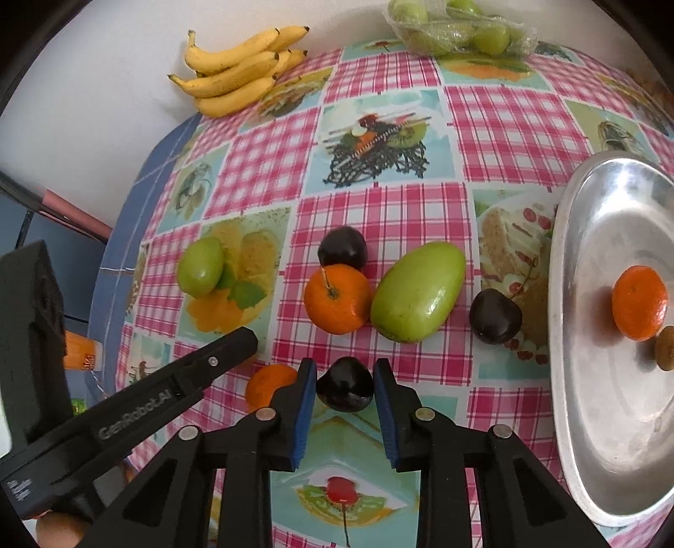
Depth comparison of the surface at (505, 314) and the surface at (397, 89): the farther is the surface at (397, 89).
The estimated depth of the surface at (341, 124) from the camera is 19.5 centimeters.
distance from the surface at (505, 314) to the surface at (320, 259) is roughly 10.3 centimeters
Seen from the camera, the surface at (222, 419) lies at a depth of 16.5 centimeters.
